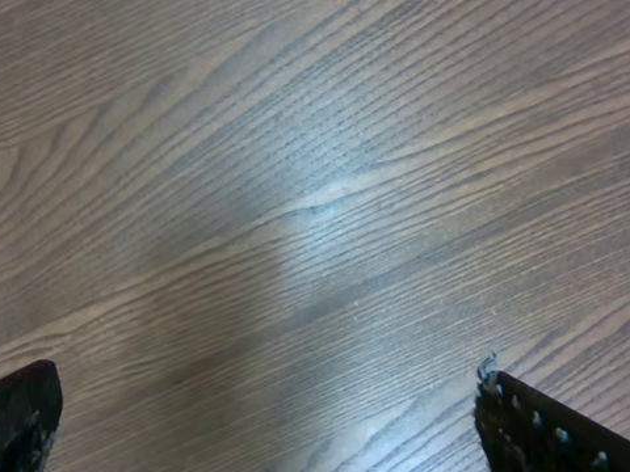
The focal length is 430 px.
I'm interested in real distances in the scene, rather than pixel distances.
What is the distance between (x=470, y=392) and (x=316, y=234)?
15.9cm

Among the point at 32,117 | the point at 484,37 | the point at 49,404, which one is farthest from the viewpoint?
the point at 484,37

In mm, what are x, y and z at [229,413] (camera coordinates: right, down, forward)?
(-62, 127, 300)

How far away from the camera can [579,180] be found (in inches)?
12.56

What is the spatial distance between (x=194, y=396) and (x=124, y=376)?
5.3 centimetres

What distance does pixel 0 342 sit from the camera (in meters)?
0.284

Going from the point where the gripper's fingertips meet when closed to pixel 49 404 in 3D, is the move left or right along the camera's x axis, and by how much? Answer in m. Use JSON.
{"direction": "left", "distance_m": 0.047}

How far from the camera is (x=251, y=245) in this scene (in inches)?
11.77

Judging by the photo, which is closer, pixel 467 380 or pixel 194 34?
pixel 194 34

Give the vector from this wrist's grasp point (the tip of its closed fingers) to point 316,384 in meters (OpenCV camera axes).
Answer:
(0.011, 0.072, 0.210)

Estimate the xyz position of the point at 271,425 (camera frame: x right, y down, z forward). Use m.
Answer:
(-0.032, 0.136, 0.303)

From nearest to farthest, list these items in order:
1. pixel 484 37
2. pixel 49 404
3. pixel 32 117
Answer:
pixel 49 404, pixel 32 117, pixel 484 37

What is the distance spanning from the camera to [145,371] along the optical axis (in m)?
0.294

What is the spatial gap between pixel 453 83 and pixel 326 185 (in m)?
0.115

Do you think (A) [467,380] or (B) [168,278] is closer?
(B) [168,278]

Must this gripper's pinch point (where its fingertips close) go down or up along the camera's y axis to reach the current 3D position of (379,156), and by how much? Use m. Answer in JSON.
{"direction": "up", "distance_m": 0.090}

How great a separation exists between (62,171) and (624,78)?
40.3 cm

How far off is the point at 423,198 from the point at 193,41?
0.644 feet

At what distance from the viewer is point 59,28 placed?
284 mm

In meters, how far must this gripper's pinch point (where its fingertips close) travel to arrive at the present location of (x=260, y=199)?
0.215

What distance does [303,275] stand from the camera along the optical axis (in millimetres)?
303

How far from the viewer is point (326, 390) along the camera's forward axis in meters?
0.306

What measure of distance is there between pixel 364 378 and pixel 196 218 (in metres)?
0.165

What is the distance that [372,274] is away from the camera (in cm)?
30.7

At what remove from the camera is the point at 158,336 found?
0.965 ft

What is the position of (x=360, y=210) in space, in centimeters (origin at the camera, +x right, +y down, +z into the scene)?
(3.1, -1.8, 30.5)
